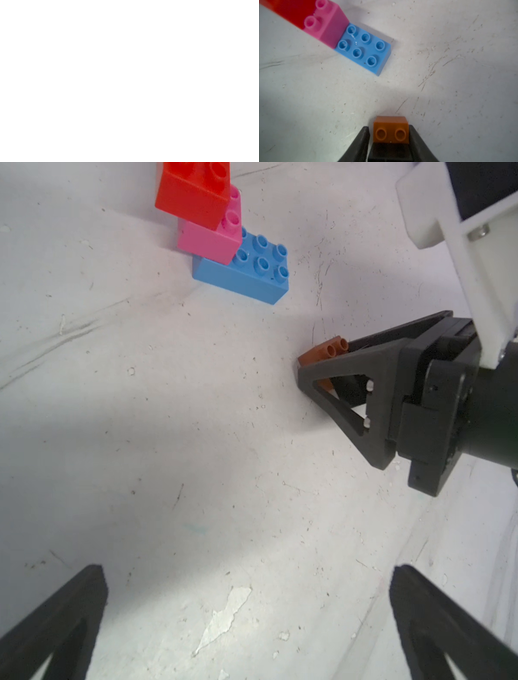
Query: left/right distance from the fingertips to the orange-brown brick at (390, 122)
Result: right: 0.003 metres
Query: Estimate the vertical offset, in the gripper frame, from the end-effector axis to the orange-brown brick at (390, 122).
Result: up: 0.018 metres
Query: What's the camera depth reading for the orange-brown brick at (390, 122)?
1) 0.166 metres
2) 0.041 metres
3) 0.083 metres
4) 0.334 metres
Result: 3
